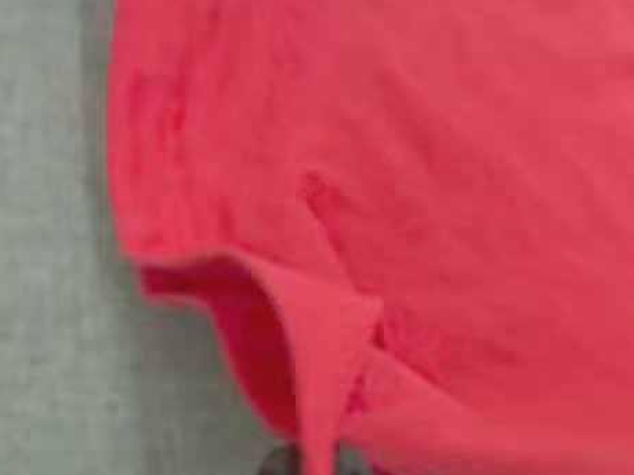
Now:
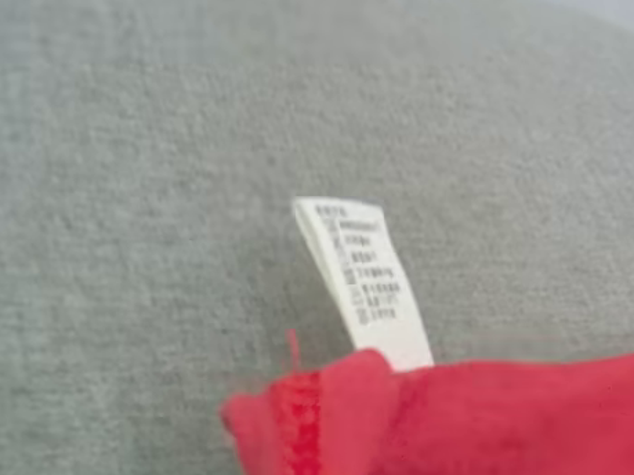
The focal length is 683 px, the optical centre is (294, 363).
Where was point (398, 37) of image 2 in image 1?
out of view
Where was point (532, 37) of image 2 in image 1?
out of view
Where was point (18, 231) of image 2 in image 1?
out of view
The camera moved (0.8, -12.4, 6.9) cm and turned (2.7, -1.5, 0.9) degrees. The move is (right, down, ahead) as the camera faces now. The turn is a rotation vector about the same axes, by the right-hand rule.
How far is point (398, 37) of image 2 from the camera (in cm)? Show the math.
Match in image 1: out of view, so can't triangulate
Estimated depth: about 19.3 cm
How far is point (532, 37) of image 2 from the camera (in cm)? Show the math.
Match in image 1: out of view, so can't triangulate
Estimated depth: about 23.5 cm
